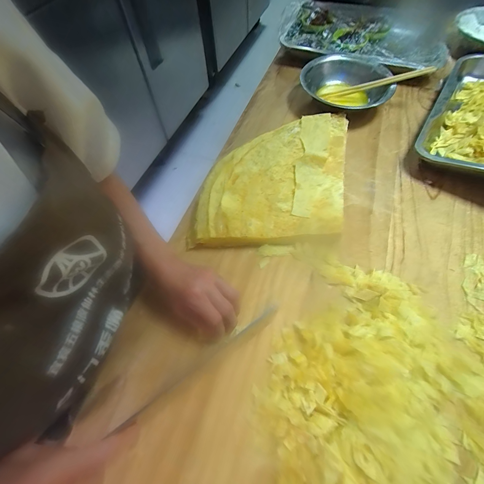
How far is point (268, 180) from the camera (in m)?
0.426
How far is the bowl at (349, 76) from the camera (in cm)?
54.4
